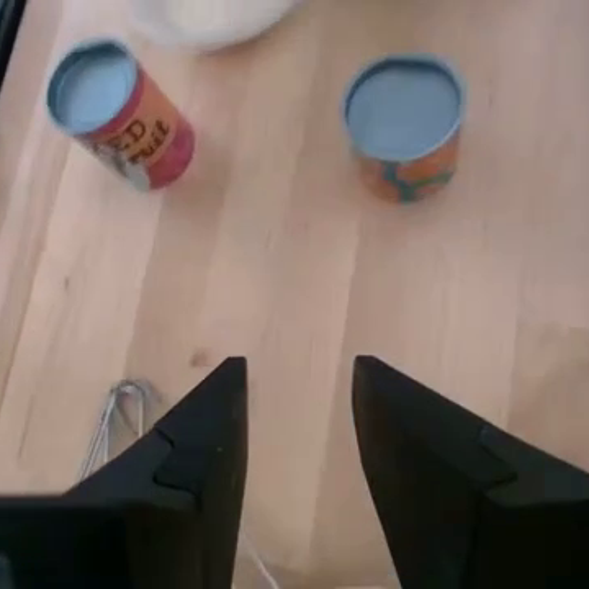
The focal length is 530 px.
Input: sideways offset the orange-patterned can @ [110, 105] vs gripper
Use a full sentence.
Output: The lateral move that lines the hand up with the orange-patterned can @ [110, 105] is 9.7 cm to the left.
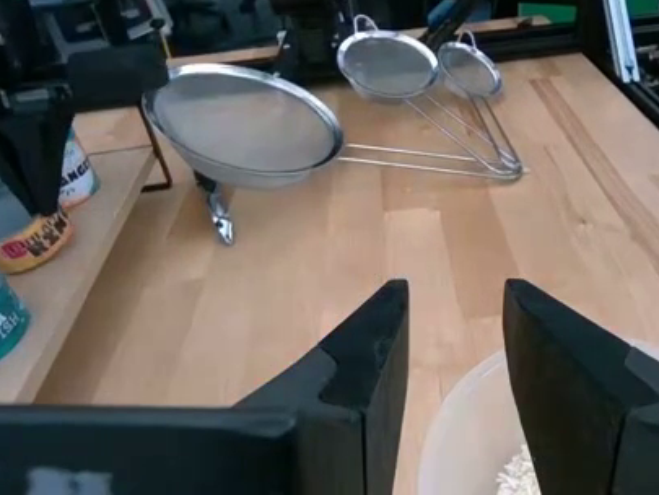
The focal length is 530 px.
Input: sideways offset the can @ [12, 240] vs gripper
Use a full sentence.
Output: The lateral move that lines the hand up with the can @ [12, 240] is 27.0 cm to the left.
